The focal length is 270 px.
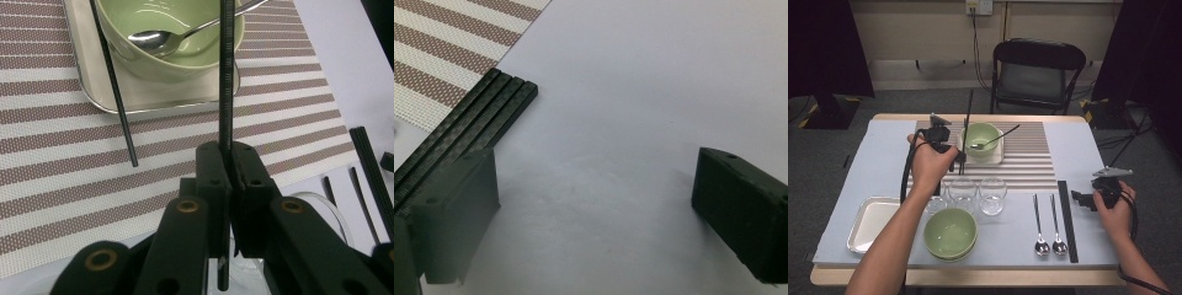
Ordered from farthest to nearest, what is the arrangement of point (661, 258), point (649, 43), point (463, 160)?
point (649, 43), point (661, 258), point (463, 160)

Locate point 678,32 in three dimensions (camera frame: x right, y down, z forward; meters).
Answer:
(0.048, -0.064, 0.151)

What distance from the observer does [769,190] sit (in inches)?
2.57

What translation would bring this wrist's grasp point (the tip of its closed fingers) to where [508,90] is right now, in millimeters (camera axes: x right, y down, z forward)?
(-38, -32, 6)

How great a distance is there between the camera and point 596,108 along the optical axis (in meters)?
0.123

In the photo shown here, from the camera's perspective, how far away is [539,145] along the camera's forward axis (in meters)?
0.113

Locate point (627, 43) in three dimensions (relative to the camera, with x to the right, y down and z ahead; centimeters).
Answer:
(1.9, -5.6, 14.5)

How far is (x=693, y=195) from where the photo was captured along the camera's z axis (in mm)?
103

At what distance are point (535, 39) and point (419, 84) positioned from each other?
0.063 metres

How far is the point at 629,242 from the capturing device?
9.6 cm

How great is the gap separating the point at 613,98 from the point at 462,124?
0.224 feet

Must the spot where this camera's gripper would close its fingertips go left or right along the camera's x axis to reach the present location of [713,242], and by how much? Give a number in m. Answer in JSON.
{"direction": "right", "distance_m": 0.043}

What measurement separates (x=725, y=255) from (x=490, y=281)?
0.267 feet

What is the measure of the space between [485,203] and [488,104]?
0.178 ft

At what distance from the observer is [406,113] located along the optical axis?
0.379 ft

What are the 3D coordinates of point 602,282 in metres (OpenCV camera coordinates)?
(0.004, 0.045, 0.090)

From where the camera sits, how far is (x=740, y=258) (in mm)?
71

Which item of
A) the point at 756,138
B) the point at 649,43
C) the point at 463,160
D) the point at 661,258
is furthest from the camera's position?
the point at 649,43

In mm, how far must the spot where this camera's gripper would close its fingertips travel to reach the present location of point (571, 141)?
13

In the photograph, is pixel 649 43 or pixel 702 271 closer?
pixel 702 271

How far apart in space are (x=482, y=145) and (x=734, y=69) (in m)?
0.128

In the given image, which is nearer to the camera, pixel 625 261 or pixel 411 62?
pixel 625 261

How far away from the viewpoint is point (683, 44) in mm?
147

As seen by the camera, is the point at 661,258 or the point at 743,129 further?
the point at 743,129

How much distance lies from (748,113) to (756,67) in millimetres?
32

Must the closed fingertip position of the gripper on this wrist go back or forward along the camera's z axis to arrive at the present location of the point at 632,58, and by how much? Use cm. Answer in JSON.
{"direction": "forward", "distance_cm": 2.7}

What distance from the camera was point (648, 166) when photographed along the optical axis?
0.111 m
